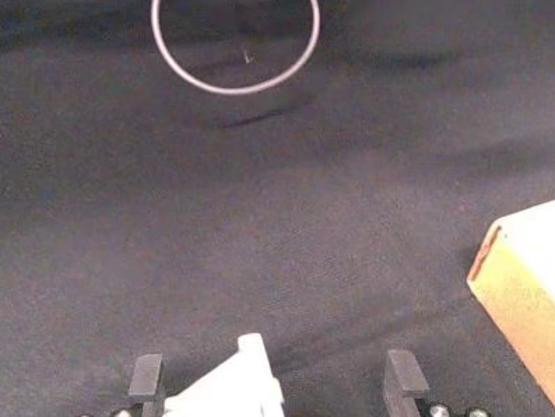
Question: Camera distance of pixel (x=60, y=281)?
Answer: about 22.6 cm

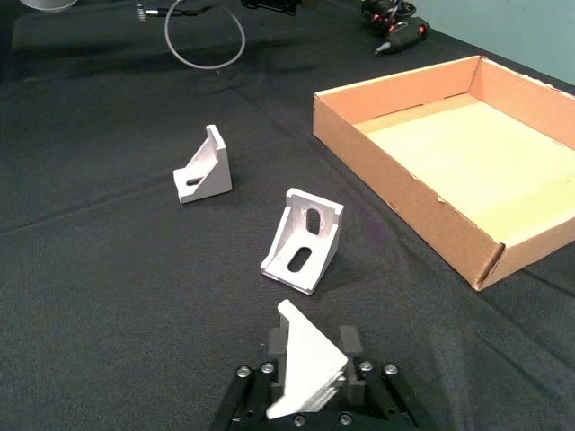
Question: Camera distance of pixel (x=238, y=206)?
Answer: about 26.4 cm

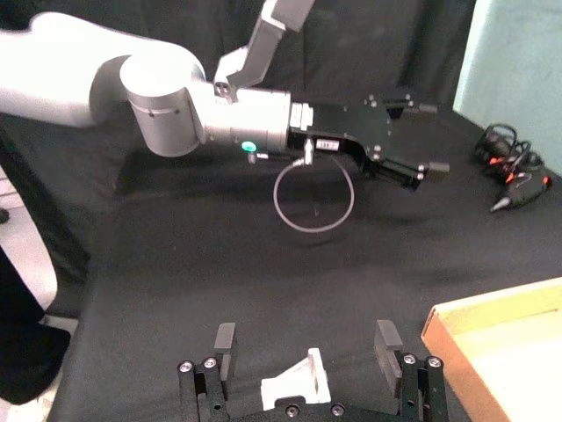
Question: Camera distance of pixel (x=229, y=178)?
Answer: about 46.1 cm

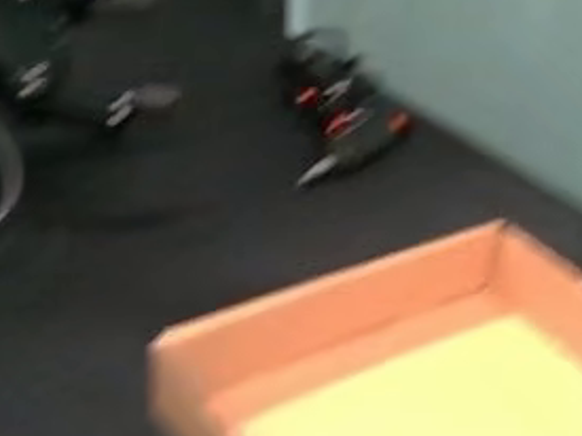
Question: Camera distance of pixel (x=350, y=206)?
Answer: about 51.8 cm

